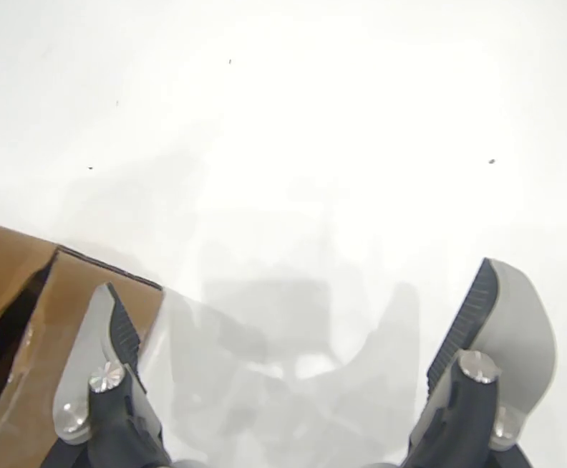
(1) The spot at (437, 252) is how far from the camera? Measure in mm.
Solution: ~183 millimetres
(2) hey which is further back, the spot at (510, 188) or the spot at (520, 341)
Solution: the spot at (510, 188)
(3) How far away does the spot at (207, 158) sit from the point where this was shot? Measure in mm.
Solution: ~208 millimetres
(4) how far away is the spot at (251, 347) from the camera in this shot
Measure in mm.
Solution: ~170 millimetres
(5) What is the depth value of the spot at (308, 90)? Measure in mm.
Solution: ~222 millimetres
